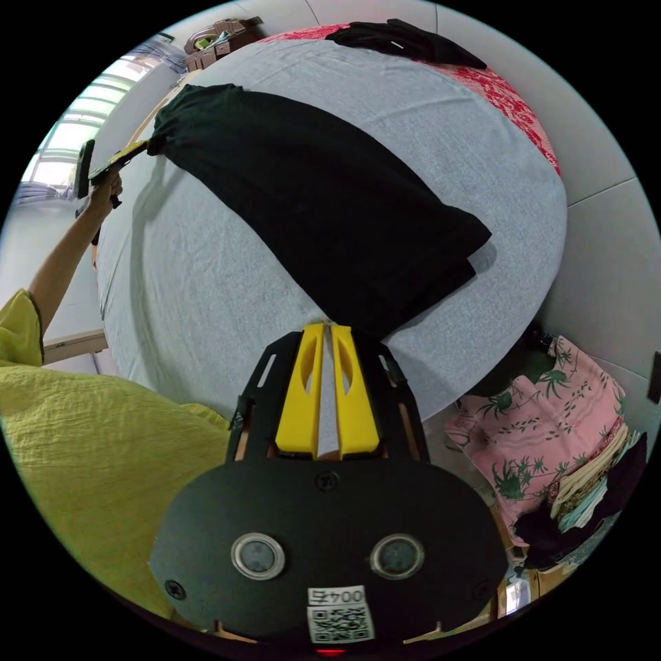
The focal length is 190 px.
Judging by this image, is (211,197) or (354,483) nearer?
(354,483)

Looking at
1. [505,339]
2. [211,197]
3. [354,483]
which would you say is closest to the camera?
[354,483]

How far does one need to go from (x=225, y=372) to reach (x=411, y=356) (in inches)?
10.89

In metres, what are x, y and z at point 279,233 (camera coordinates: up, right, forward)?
(0.130, -0.066, 0.218)

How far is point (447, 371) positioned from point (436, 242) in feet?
0.494

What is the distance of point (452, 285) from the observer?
185mm

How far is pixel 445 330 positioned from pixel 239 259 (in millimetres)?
286

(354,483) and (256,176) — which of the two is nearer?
(354,483)

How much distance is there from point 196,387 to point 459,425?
1220 millimetres

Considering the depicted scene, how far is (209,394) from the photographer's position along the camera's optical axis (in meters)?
0.301

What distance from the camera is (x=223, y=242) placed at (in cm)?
24.7

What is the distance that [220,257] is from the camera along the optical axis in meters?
0.251

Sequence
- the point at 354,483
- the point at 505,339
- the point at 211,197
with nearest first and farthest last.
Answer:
the point at 354,483 → the point at 505,339 → the point at 211,197

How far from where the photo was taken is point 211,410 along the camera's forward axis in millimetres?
302

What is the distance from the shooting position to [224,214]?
0.239 metres

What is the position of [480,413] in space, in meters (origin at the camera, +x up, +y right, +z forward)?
(-0.400, 0.767, 0.769)

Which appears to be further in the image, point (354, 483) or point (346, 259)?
point (346, 259)

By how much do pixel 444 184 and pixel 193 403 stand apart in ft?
1.820

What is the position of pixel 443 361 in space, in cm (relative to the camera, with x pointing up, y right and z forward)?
(-3.1, 13.1, 20.4)

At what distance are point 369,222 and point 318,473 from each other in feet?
0.745

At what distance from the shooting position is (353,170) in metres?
0.185

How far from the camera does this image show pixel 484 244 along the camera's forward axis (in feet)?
0.513

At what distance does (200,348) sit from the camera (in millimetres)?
288
